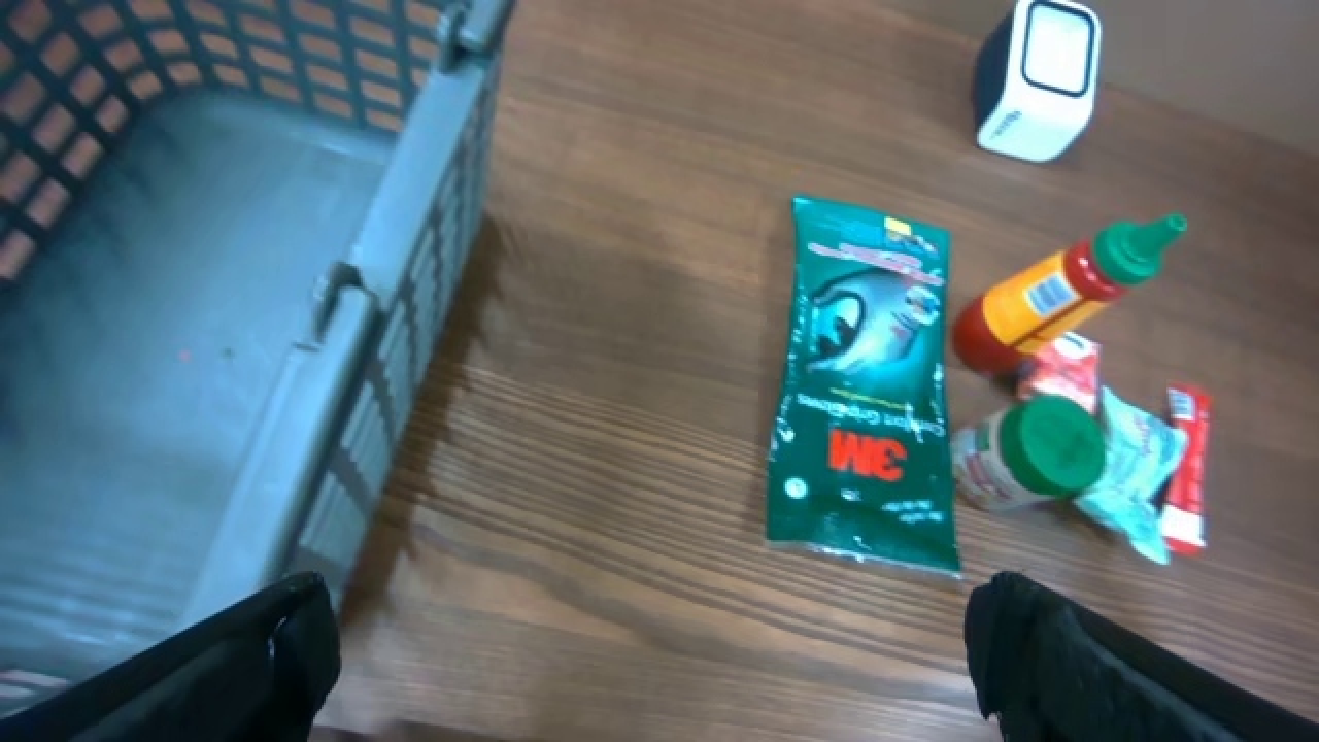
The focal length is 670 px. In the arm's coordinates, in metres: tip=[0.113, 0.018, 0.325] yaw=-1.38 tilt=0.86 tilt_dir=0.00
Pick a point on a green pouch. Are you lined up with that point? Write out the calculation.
Green pouch: at (858, 440)
Spot straight below the gripper: (537, 635)
Gap right in the image ≈ 0.217 m
Gap up in the image ≈ 0.133 m
Image right, in the arm's axes = (cos(yaw), sin(yaw)) = (cos(-1.38), sin(-1.38)) = (0.190, -0.982)
Image up, in the arm's axes = (-sin(yaw), cos(yaw)) = (0.982, 0.190)
Move = gap right * image right + gap up * image up = 0.217 * (0.190, -0.982) + 0.133 * (0.982, 0.190) = (0.172, -0.188) m
Goal = tip + move = (0.113, 0.018) + (0.172, -0.188) = (0.285, -0.170) m
Distance to move = sqrt(0.172^2 + (-0.188)^2) = 0.255 m
Lined up (within 0.02 m)? 0.255 >= 0.02, so no
